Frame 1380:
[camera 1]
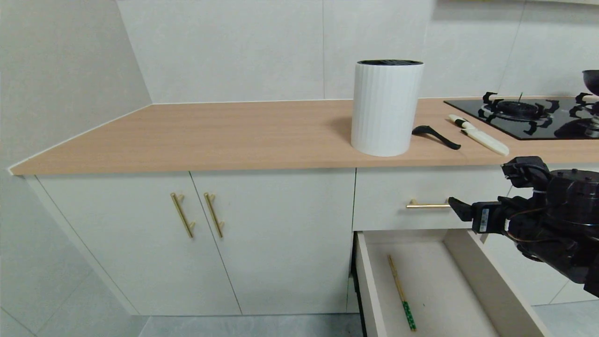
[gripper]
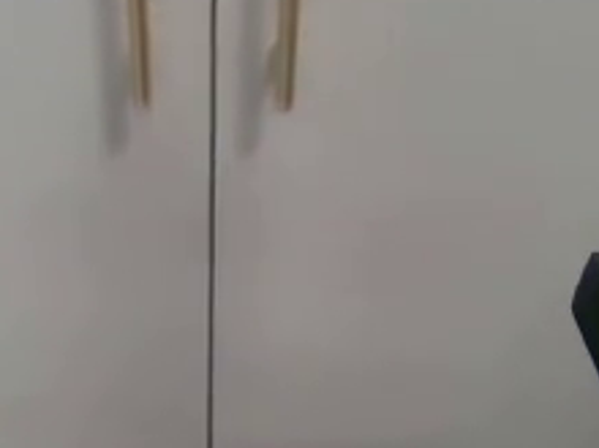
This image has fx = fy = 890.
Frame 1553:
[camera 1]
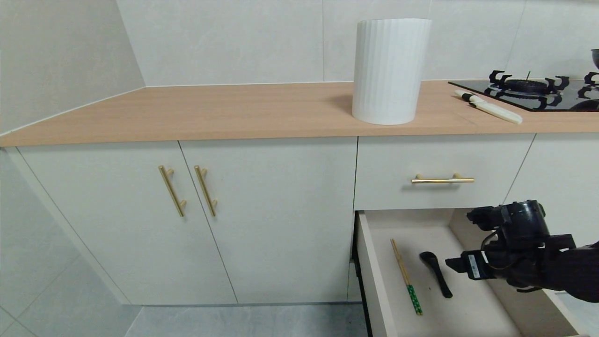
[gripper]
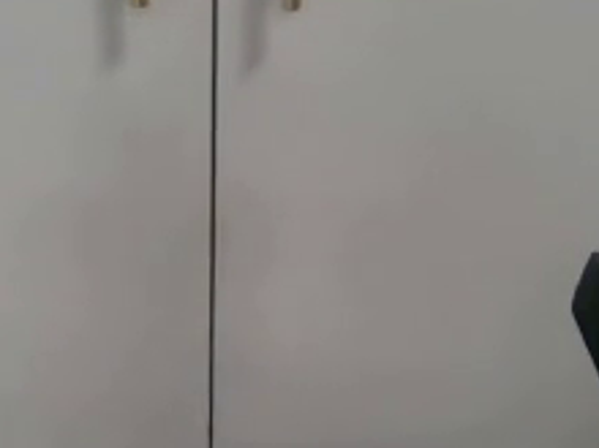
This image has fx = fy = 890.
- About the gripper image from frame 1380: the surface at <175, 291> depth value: 58.1 centimeters
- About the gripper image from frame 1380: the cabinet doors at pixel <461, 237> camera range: 57.1 centimeters
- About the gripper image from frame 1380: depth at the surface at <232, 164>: 52.8 centimeters
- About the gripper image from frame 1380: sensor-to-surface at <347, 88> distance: 50.6 centimeters
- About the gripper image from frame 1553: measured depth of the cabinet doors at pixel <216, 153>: 52.8 centimeters
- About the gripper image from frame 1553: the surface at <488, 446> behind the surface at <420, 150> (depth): 15.5 centimeters
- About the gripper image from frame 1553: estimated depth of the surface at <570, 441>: 69.0 centimeters
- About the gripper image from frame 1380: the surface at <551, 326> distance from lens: 61.6 centimeters
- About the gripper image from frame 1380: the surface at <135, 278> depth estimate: 57.2 centimeters
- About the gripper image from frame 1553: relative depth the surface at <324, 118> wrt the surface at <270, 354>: -10.5 centimeters
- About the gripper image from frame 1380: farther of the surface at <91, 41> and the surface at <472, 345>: The surface at <472, 345>
